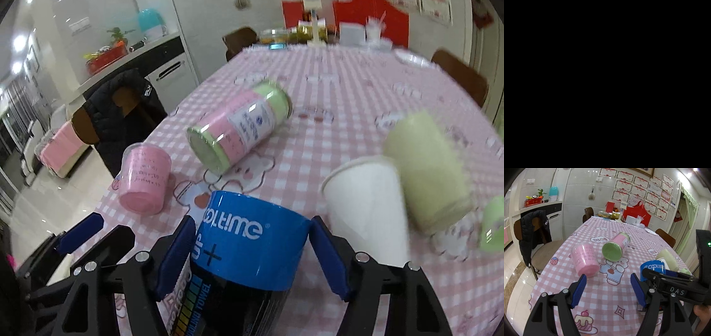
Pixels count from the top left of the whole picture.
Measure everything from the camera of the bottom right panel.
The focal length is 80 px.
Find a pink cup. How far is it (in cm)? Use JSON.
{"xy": [585, 259], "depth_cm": 16.4}
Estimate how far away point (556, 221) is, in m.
1.055
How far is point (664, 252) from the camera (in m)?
0.265
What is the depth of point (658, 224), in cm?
122.8
